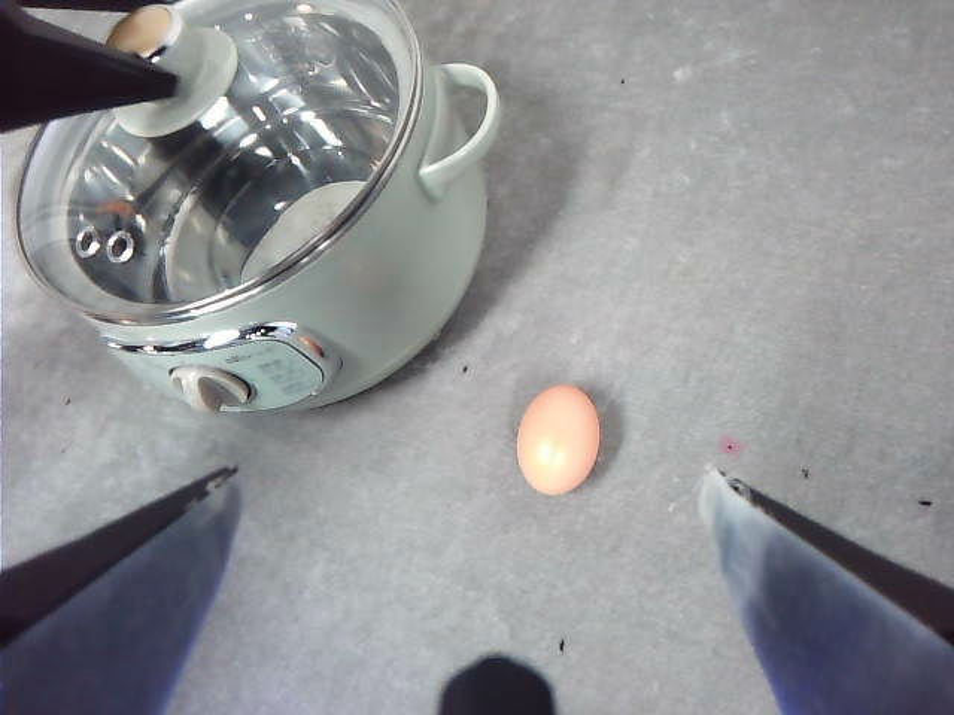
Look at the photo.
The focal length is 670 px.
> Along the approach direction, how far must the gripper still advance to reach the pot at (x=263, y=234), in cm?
Approximately 36.3 cm
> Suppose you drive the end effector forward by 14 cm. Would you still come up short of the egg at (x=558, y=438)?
Yes
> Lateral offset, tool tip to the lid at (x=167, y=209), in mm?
Left 202 mm
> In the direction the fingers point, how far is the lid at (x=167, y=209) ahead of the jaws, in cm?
Approximately 32.6 cm
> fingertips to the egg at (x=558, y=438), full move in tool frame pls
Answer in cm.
Right 3.5 cm; down 9.0 cm; forward 19.8 cm
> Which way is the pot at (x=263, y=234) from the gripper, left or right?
Left
